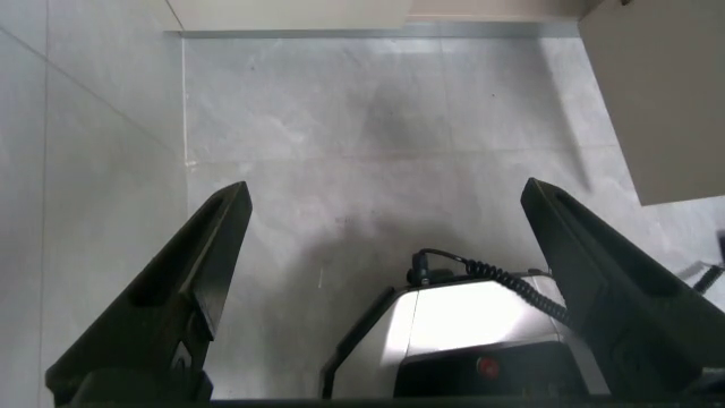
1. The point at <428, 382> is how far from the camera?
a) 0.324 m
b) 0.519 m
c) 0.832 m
b) 0.519 m
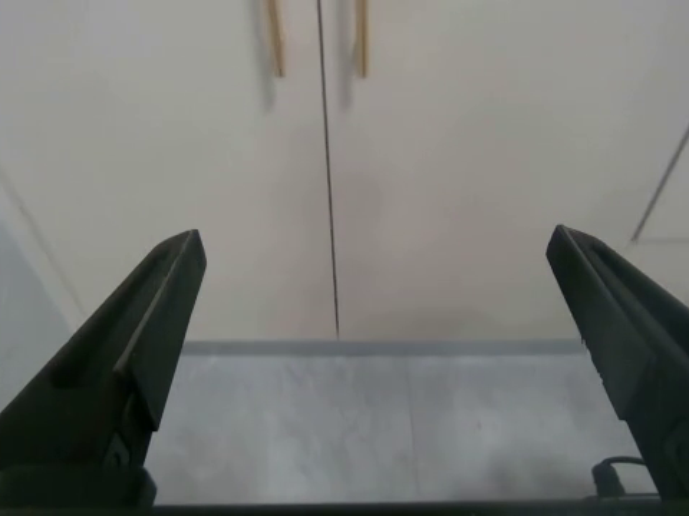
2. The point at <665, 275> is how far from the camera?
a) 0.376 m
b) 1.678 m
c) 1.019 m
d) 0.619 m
d) 0.619 m
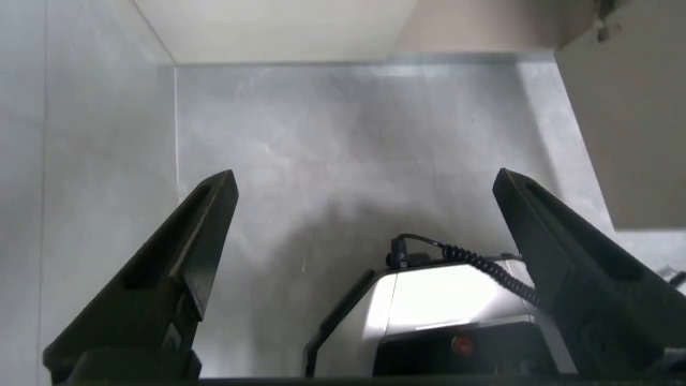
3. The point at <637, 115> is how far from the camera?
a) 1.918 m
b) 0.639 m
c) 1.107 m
b) 0.639 m
